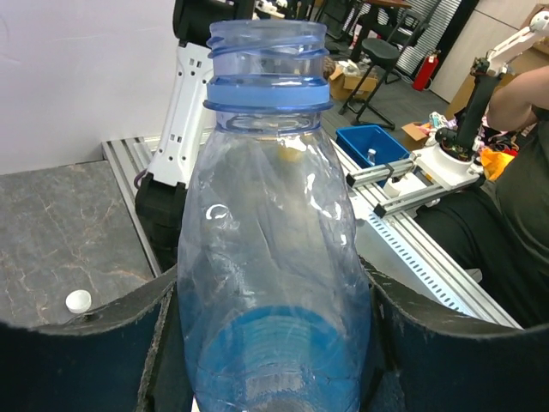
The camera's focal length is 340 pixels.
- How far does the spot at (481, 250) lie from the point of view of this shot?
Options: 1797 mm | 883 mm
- 883 mm
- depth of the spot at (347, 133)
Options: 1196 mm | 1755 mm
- 1755 mm
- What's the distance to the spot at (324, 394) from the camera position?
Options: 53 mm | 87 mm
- 87 mm
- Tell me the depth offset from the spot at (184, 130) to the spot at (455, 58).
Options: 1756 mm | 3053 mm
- 3053 mm
